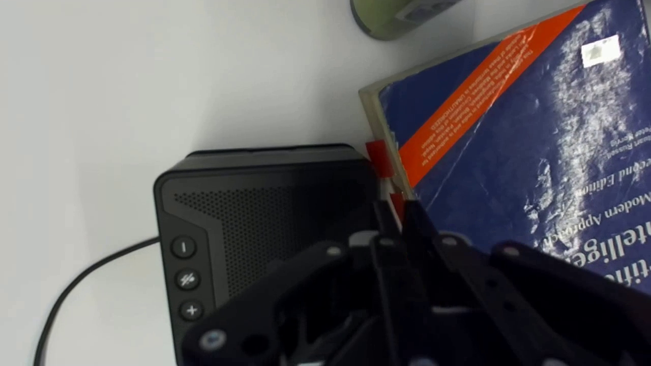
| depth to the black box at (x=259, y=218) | 0.199m |
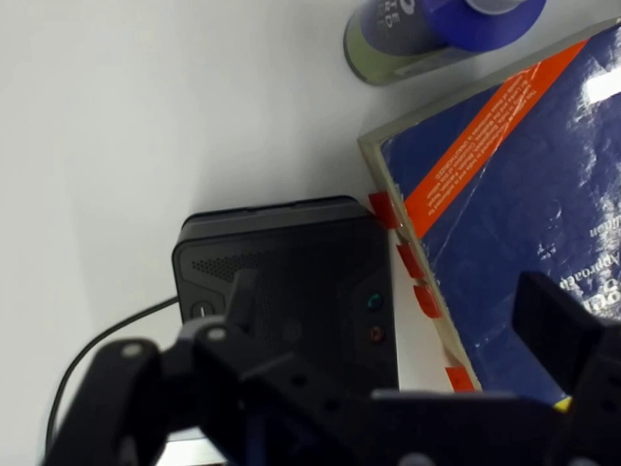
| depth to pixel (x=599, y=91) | 0.295m |
